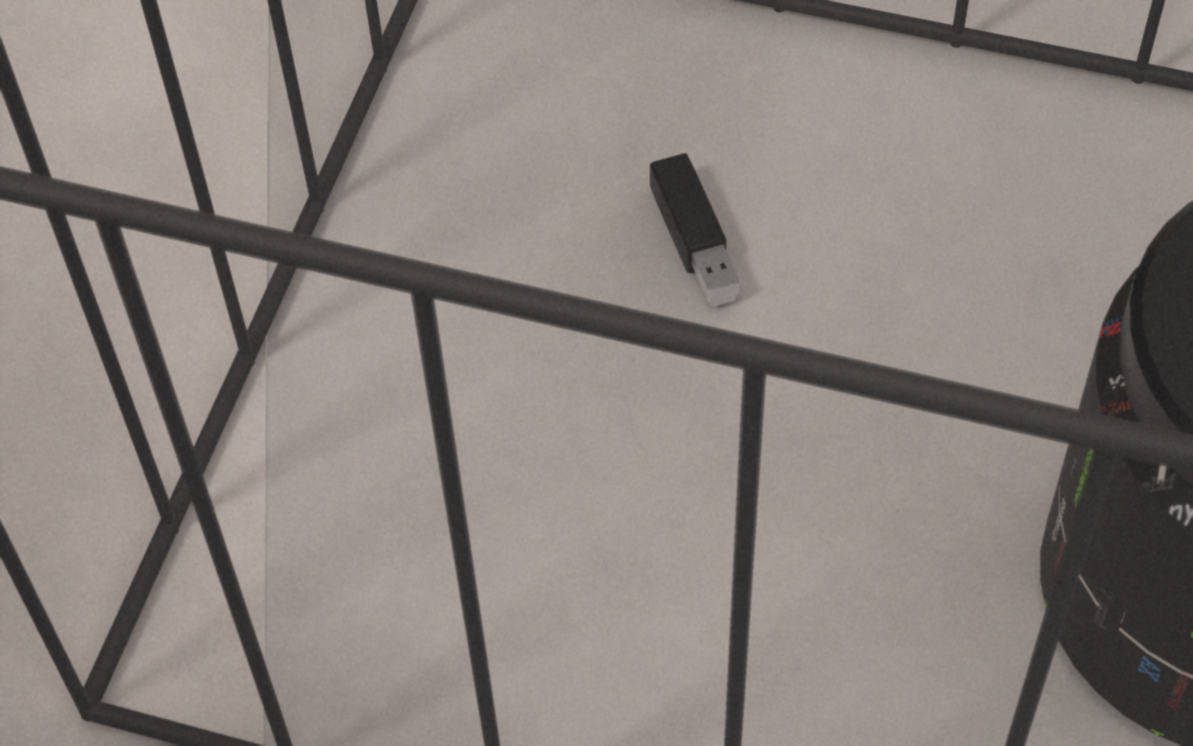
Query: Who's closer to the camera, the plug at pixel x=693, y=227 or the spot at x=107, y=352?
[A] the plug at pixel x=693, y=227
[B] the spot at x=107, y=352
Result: B
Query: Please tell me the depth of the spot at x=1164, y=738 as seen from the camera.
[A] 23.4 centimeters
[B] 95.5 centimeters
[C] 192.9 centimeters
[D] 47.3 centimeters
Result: D
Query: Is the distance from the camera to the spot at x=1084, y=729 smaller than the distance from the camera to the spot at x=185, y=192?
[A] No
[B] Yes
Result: B
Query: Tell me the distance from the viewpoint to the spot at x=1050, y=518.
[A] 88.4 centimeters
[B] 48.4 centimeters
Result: B
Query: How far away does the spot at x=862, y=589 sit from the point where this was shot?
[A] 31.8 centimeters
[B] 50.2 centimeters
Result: B
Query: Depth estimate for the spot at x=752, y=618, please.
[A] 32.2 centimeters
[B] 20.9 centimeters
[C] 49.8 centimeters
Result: C
